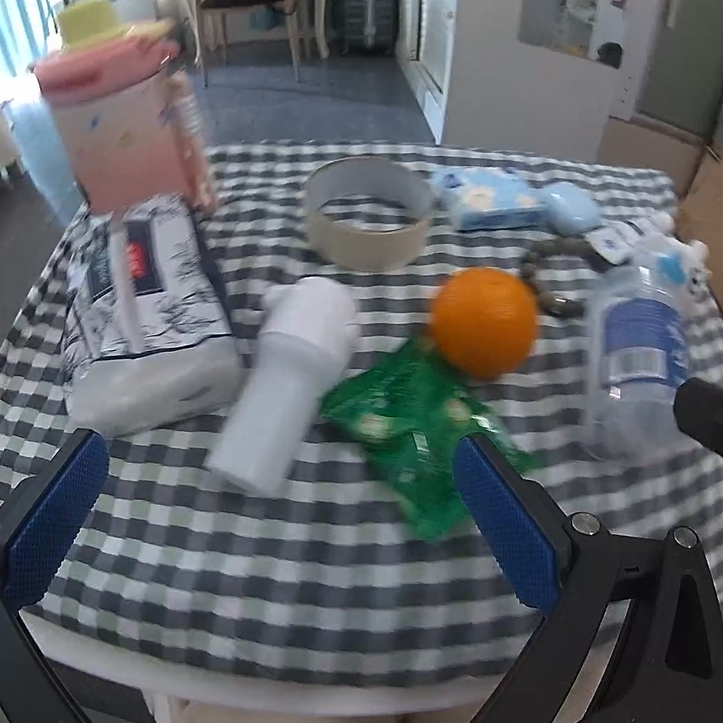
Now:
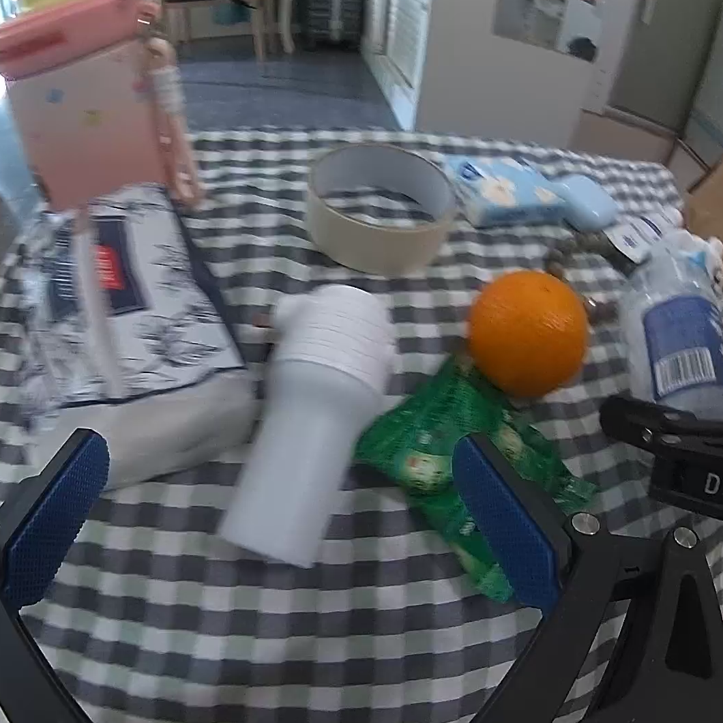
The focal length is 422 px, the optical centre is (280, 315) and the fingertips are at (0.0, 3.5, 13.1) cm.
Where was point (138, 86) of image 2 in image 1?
[163, 114]
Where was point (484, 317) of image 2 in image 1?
[443, 307]
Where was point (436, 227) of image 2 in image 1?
[412, 230]
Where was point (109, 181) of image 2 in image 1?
[140, 191]
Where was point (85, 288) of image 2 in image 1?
[117, 274]
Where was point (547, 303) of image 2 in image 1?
[497, 296]
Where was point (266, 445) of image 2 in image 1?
[247, 399]
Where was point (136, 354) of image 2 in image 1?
[153, 323]
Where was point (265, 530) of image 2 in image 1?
[239, 462]
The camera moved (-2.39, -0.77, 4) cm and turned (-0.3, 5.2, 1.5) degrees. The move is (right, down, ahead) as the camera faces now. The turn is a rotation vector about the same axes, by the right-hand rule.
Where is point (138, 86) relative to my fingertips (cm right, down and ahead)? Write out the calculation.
In image 1: (163, 114)
Lens distortion: too large to triangulate
Depth ≈ 17.3 cm
Right of the camera ≈ -6.8 cm
Down from the camera ≈ -11.0 cm
From the fingertips = (right, down, depth) − fingertips = (-6.8, -11.0, 17.3) − (0.0, 3.5, 13.1) = (-6.8, -14.5, 4.2) cm
If I closed now, would that point be between the fingertips? no
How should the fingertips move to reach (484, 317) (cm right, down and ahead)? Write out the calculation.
In image 1: (443, 307)
Lens distortion: too large to triangulate
Depth ≈ 15.2 cm
Right of the camera ≈ 8.0 cm
Down from the camera ≈ 0.1 cm
From the fingertips = (right, down, depth) − fingertips = (8.0, 0.1, 15.2) − (0.0, 3.5, 13.1) = (8.0, -3.4, 2.1) cm
If I closed now, would that point be between the fingertips? no
